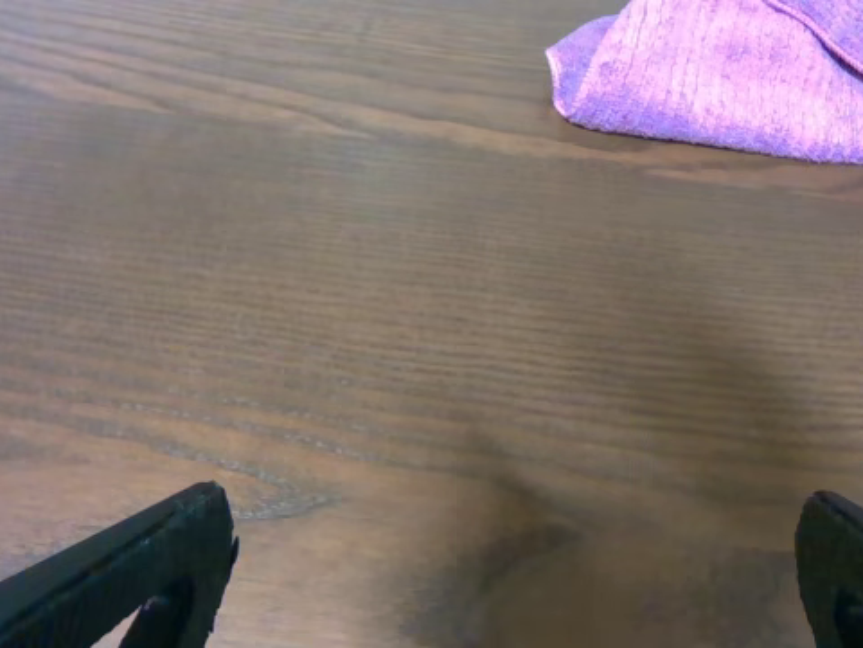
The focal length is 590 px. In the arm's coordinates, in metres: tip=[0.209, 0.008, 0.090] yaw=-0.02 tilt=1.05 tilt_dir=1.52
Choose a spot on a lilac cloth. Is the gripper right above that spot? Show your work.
Lilac cloth: pixel (851, 81)
Going straight down, the gripper lands at: (490, 629)
Error right in the image ≈ 0.188 m
Error up in the image ≈ 0.265 m
Image right, in the arm's axes = (cos(yaw), sin(yaw)) = (cos(-0.02), sin(-0.02)) = (1.000, -0.020)
Image up, in the arm's axes = (-sin(yaw), cos(yaw)) = (0.020, 1.000)
Move = error right × image right + error up × image up = 0.188 × (1.000, -0.020) + 0.265 × (0.020, 1.000) = (0.193, 0.261) m
Goal = tip + move = (0.209, 0.008) + (0.193, 0.261) = (0.402, 0.269) m
Length of the move = √(0.193² + 0.261²) = 0.325 m
Lined up (within 0.02 m)? 0.325 ≥ 0.02, so no
